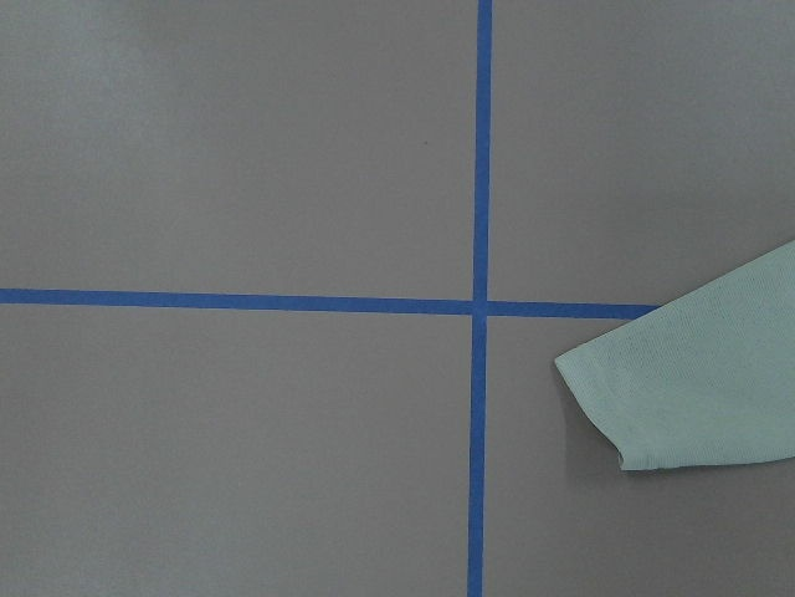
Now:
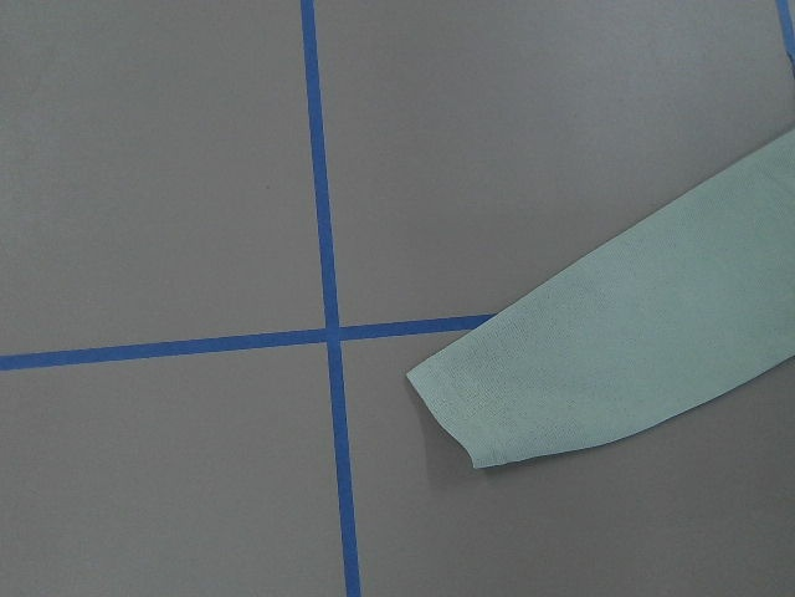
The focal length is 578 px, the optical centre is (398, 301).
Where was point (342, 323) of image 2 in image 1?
[490, 297]
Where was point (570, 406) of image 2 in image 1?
[734, 416]
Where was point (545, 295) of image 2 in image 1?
[720, 290]
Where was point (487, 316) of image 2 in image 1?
[649, 307]
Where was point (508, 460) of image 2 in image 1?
[660, 466]
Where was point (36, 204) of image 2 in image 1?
[190, 141]
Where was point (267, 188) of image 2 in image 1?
[425, 144]
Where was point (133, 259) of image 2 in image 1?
[282, 207]
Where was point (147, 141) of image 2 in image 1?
[305, 83]
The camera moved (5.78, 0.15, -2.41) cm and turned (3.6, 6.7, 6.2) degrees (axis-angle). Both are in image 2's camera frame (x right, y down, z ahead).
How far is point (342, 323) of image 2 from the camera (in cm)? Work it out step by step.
In image 1: (490, 297)
Lens distortion: small
With the camera's turn undone = (490, 297) rotated by (-3.6, -6.7, -6.2) degrees = (423, 327)
Shift in x = 423 - 342 = 81 px
Pixels from centre = 423 - 398 = 25 px
Depth = (focal length × move right - pixels from centre × move ahead) / shift = (578 × 5.78 - 25 × (-2.41)) / 81 = (3340.84 - (-60.25)) / 81 = 3401.09 / 81 = 42.0 cm
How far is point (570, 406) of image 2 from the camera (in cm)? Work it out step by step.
In image 1: (734, 416)
Lens distortion: small
With the camera's turn undone = (734, 416) rotated by (-3.6, -6.7, -6.2) degrees = (664, 414)
Shift in x = 664 - 570 = 94 px
Pixels from centre = 664 - 398 = 266 px
Depth = (focal length × move right - pixels from centre × move ahead) / shift = (578 × 5.78 - 266 × (-2.41)) / 94 = (3340.84 - (-641.06)) / 94 = 3981.9 / 94 = 42.4 cm
